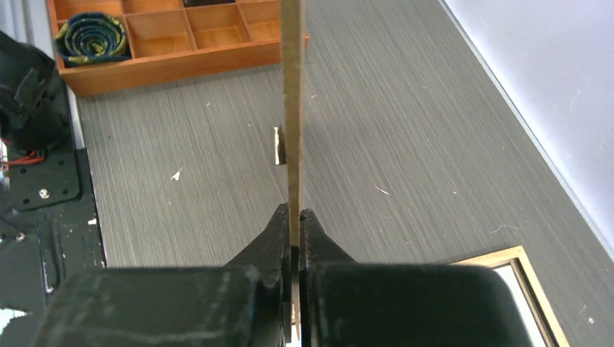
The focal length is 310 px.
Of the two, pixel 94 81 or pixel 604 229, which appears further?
pixel 604 229

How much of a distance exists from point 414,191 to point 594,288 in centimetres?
31.1

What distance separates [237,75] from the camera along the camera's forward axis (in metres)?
0.497

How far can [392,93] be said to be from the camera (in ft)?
1.786

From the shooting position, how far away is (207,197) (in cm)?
41.5

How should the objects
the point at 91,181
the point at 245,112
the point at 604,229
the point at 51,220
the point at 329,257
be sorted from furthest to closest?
1. the point at 604,229
2. the point at 245,112
3. the point at 91,181
4. the point at 51,220
5. the point at 329,257

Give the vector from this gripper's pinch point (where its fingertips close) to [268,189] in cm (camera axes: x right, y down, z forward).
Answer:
(-4.5, -0.1, 28.6)

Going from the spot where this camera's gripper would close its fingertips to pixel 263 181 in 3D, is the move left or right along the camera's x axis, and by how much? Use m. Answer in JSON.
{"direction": "left", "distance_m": 0.052}

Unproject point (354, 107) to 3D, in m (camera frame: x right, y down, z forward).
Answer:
(0.085, -0.116, 0.517)

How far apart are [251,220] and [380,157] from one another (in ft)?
0.726

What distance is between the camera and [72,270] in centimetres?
35.3

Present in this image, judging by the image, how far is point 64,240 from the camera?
1.190 ft

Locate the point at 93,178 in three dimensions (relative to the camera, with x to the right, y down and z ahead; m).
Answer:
(-0.268, 0.001, 0.397)

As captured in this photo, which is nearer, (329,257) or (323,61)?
(329,257)

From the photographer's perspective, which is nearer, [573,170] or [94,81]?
[94,81]

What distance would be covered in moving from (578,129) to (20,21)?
0.892 metres

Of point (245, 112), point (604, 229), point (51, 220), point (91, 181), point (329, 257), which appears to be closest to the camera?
point (329, 257)

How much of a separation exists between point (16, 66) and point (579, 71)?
0.754m

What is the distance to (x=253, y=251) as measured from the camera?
92mm

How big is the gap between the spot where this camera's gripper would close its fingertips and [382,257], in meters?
0.315

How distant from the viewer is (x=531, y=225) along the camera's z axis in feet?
1.621

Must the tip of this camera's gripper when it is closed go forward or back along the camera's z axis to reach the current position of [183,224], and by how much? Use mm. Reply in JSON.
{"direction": "forward", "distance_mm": 247}

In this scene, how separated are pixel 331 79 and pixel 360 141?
0.124 metres

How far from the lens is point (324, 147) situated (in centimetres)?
47.8

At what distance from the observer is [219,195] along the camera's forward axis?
41.9 centimetres

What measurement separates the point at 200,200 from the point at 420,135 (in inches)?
14.26

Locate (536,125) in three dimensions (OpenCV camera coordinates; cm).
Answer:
(43.4, -9.7, 57.7)
